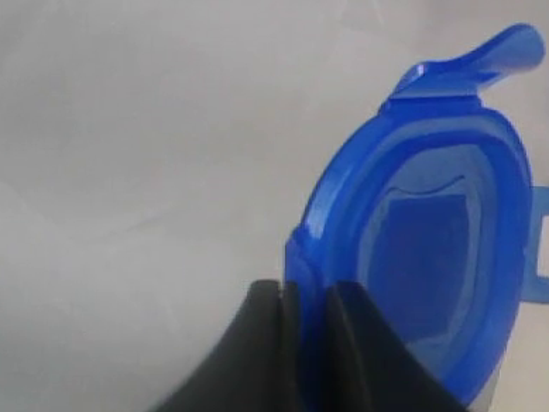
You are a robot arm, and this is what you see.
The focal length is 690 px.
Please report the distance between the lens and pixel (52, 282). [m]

0.465 m

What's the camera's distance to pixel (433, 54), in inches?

19.2 in

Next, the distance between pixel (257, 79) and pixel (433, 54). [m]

0.128 m

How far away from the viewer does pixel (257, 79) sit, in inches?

18.6 in

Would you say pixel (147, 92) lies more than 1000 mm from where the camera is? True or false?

false

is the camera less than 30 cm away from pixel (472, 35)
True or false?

false

